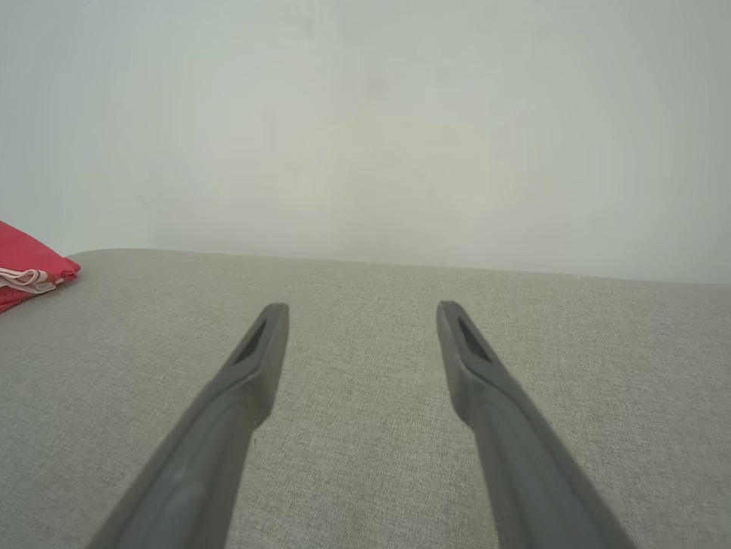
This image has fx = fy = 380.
Q1. Find the distance between the surface at (467, 296) and the camera. Answer in millimetres. Digits only.
A1. 321

Q2. Does the surface at (68, 52) or the surface at (524, 435) sit farther from the camera?
A2. surface at (68, 52)

Q3. Compare the surface at (104, 99) with the surface at (586, 389): which one is closer to the camera?
A3. surface at (586, 389)

Q4. For this image, determine the depth of the surface at (729, 261). Answer in millimetres. Digits only.
A4. 409

Q5. quick q: the surface at (177, 49) under 300 mm from the cam? (Y/N)
A5. N

